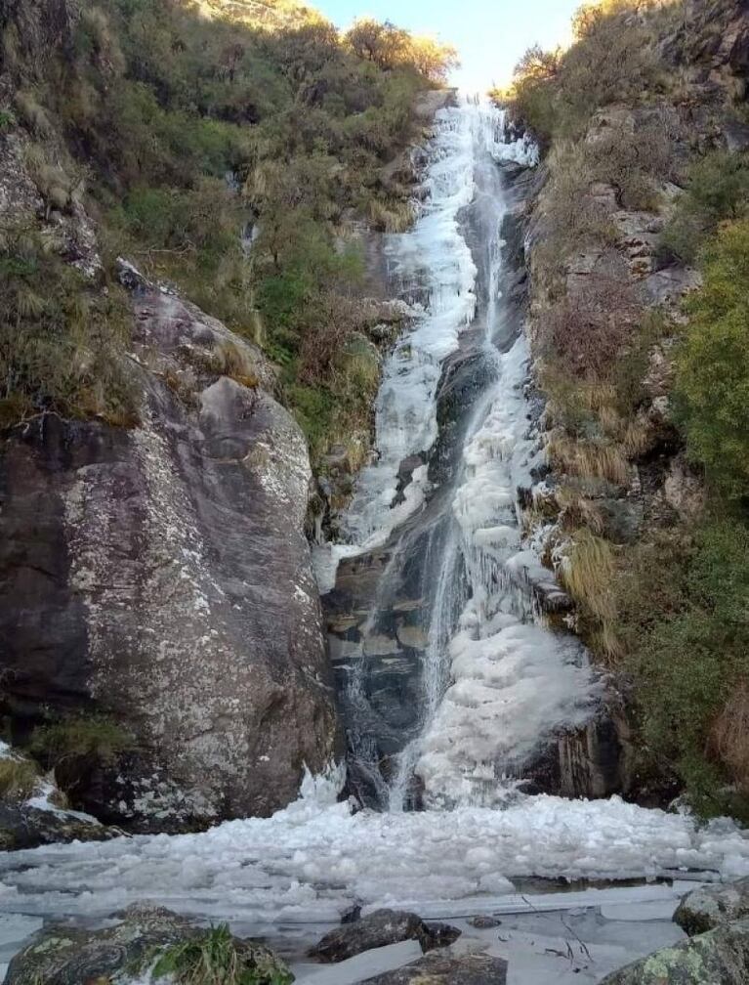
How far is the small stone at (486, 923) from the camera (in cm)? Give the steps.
Edge pixels: (467, 921), (500, 921)
Actual size ~ 25.9 cm
Apparent size = 500 - 467 = 33 px
Focal length ~ 760 px
Depth = focal length * actual size / apparent size = 760 * 25.9 / 33 = 596.5 cm
